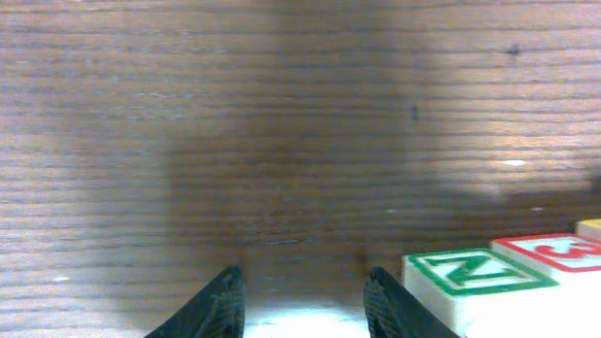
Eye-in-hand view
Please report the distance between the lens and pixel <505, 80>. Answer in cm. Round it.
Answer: That's 10 cm.
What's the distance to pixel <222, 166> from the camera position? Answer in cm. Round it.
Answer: Close to 9 cm.
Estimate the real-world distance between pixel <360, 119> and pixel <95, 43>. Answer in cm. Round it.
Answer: Roughly 8 cm in a straight line.
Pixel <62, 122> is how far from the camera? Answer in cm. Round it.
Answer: About 9 cm from the camera.
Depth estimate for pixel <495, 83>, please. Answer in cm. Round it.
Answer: I'd estimate 10 cm.
